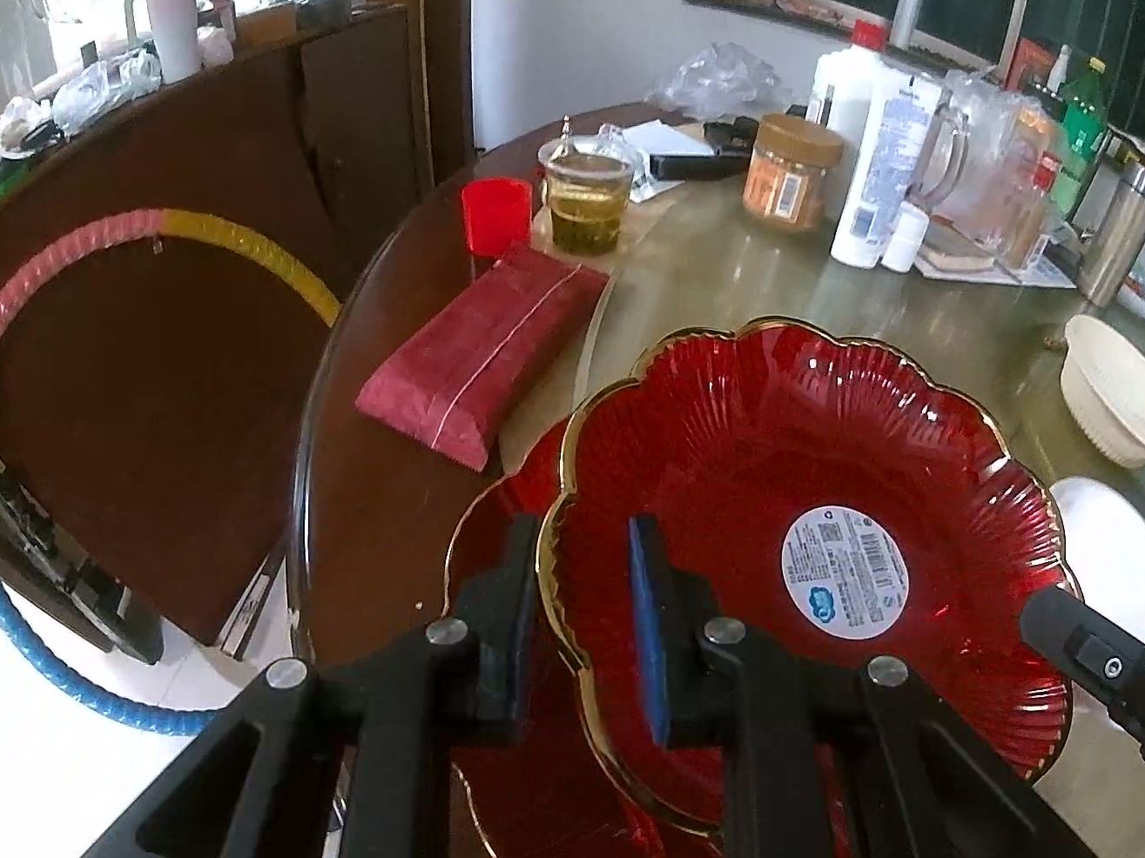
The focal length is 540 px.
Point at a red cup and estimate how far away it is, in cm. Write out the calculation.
Position in the image: (496, 213)
Endpoints: (462, 220), (531, 220)
Size in pixels = 531 - 462 = 69 px
Real size ≈ 5.2 cm
Distance from the camera = focal length × real size / size in pixels = 540 × 5.2 / 69 = 40.7 cm
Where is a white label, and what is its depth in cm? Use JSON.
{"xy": [845, 573], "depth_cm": 13.5}
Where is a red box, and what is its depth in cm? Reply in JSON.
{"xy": [488, 350], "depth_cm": 30.0}
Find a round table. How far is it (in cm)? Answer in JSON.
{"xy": [704, 289], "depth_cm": 37.7}
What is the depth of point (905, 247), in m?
0.37
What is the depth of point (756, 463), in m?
0.16
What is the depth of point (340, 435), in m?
0.27
